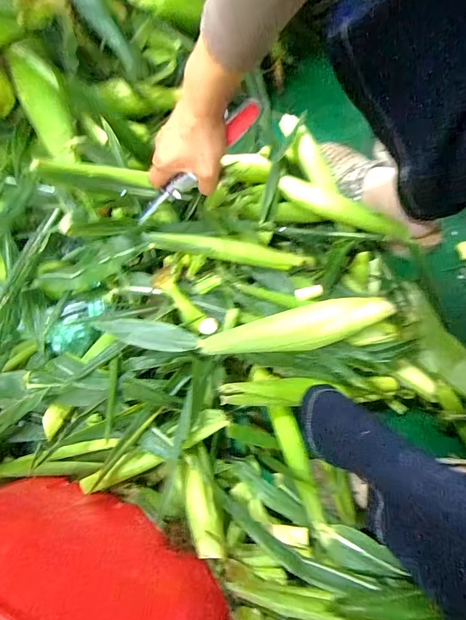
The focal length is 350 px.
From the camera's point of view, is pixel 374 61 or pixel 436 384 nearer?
pixel 374 61

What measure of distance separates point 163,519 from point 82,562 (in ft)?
0.305

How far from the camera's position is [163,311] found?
1.397 feet

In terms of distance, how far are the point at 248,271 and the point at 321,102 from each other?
0.436m

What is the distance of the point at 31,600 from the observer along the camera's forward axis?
0.245 meters

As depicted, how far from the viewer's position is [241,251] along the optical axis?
439mm

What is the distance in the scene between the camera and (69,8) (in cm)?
38.3

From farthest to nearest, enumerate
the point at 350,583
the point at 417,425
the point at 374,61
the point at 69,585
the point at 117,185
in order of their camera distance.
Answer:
the point at 417,425 > the point at 117,185 > the point at 374,61 > the point at 350,583 > the point at 69,585

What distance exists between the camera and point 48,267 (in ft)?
1.609

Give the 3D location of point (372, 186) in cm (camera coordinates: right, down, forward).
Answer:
(19.6, -17.3, 48.7)

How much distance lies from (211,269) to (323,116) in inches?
17.61

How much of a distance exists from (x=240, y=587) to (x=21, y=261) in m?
0.433

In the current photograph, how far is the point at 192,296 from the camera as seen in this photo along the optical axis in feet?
1.446

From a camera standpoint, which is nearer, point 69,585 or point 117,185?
point 69,585

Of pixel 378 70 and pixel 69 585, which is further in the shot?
pixel 378 70

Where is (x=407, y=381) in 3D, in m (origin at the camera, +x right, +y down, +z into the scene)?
(0.223, 0.092, 0.445)

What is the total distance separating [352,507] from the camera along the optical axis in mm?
353

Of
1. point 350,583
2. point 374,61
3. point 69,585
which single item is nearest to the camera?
point 69,585

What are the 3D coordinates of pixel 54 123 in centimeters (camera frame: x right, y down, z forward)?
(-22.3, -23.4, 43.3)

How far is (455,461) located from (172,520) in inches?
12.94

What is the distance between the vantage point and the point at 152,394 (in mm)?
388

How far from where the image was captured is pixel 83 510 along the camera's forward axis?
34.9 centimetres

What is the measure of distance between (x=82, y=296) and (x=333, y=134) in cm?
58.0
